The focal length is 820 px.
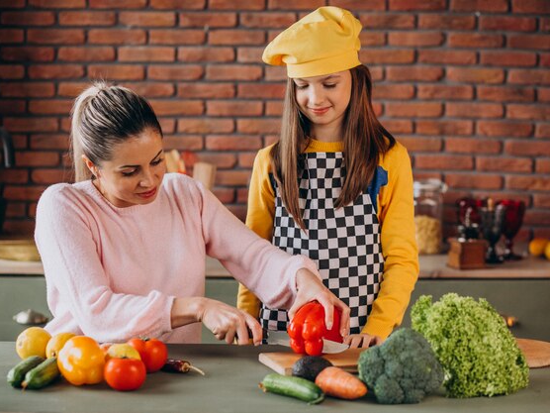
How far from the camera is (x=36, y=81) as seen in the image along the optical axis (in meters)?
3.74

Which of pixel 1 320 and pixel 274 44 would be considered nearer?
pixel 274 44

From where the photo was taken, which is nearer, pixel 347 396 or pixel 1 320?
pixel 347 396

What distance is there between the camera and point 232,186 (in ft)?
12.3

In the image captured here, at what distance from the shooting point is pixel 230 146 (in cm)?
375

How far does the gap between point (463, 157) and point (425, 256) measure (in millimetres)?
541

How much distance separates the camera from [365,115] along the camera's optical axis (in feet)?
7.69

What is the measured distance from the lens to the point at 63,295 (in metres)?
1.94

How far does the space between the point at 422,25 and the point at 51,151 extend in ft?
5.81

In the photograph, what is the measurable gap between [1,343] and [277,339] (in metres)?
0.72

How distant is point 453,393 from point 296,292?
0.53 metres

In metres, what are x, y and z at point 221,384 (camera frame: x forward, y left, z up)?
(1.65, 0.11, -0.36)

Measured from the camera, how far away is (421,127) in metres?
3.73

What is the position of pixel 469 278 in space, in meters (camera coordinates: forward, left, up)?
(3.24, -0.76, -0.28)

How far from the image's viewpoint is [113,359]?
1.60 meters

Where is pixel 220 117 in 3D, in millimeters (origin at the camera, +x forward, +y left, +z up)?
(3750, 250, 405)

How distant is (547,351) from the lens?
1910 millimetres

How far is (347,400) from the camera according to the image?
5.11ft

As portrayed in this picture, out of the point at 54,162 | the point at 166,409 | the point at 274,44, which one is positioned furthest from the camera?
the point at 54,162

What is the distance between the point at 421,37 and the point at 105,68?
1431mm

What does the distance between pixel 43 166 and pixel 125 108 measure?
199 centimetres

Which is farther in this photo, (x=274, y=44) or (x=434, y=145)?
(x=434, y=145)

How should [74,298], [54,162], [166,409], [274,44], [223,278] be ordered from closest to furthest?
[166,409] → [74,298] → [274,44] → [223,278] → [54,162]
